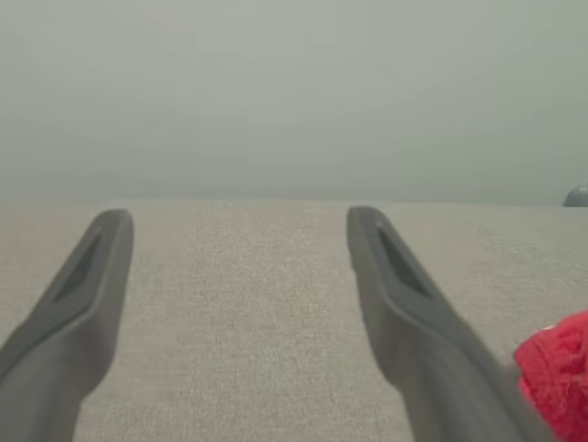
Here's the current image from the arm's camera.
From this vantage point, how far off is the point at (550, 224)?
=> around 494 mm
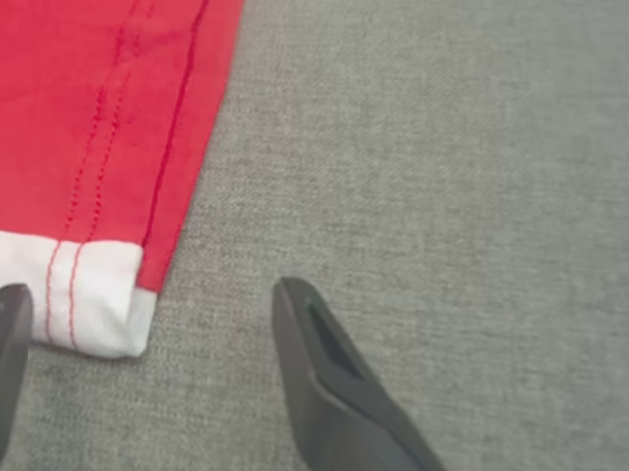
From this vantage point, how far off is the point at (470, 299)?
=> around 119 mm
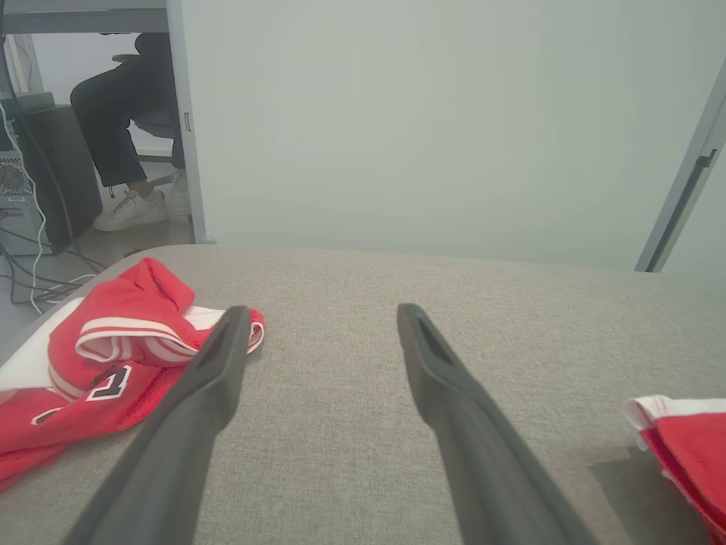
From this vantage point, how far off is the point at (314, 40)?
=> around 674 mm
